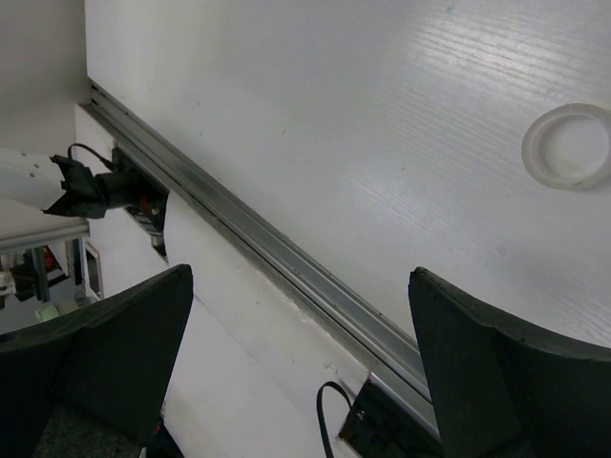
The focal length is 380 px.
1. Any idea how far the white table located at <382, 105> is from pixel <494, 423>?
0.277 metres
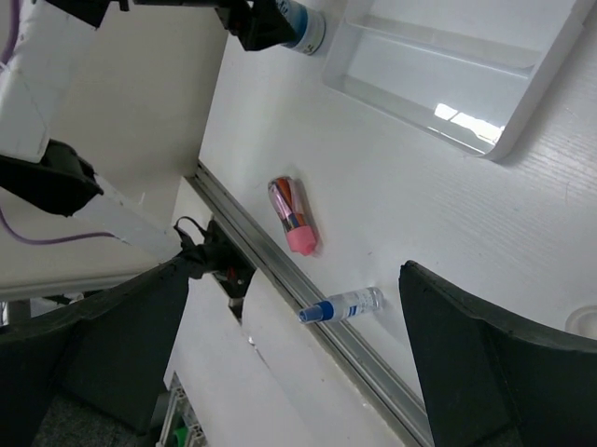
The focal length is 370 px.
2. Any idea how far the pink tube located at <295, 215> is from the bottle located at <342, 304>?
0.183 metres
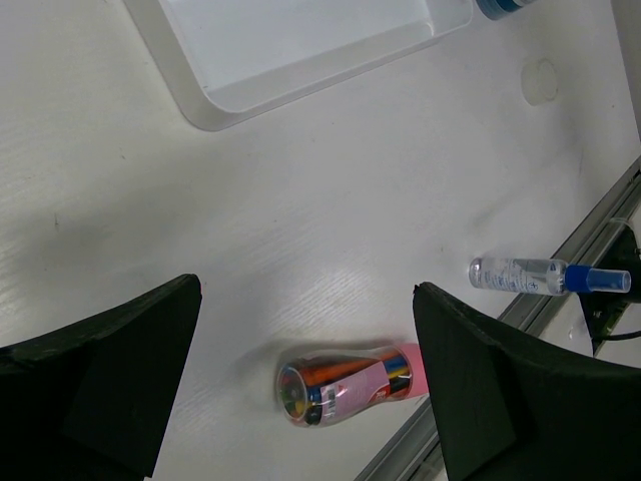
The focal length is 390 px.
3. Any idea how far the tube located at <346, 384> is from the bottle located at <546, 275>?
0.206 metres
